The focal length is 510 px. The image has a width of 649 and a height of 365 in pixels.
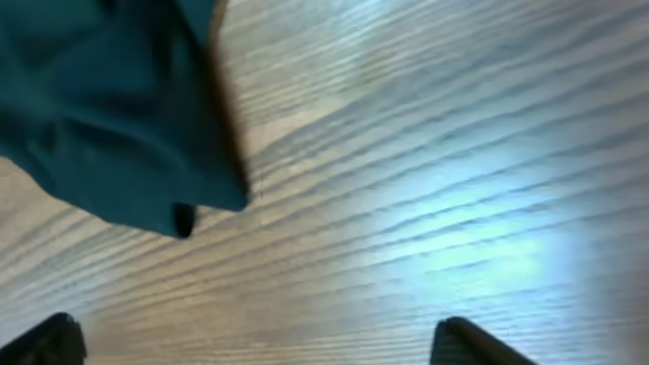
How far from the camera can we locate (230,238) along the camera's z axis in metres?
0.257

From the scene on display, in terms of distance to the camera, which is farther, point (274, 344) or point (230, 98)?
point (274, 344)

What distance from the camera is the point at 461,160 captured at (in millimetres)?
205

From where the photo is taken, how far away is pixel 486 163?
7.99 inches

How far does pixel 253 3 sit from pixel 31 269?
24.8cm

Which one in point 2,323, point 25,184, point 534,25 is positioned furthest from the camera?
point 2,323

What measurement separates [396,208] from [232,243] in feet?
0.289

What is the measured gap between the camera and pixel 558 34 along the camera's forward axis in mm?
175

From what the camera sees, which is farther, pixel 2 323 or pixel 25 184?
pixel 2 323

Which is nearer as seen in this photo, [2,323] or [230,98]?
[230,98]

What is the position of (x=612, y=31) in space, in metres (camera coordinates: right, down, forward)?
(0.091, -0.048, 0.171)

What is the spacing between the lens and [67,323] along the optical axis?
0.276ft

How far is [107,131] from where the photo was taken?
219 mm

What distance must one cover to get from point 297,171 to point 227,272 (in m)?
0.079

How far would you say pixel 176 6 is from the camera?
0.199 metres

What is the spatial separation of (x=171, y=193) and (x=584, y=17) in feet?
0.580

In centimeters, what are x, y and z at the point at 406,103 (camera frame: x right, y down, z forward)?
(3.1, -3.1, 19.9)

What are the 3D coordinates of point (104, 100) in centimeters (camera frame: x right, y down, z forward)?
(-9.7, -3.6, 21.1)

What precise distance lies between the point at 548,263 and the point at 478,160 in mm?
52

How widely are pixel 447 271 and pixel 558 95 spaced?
3.43 inches

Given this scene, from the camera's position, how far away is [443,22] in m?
0.182

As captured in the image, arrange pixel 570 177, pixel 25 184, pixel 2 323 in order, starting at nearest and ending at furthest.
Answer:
pixel 570 177
pixel 25 184
pixel 2 323

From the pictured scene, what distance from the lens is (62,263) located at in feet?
1.004
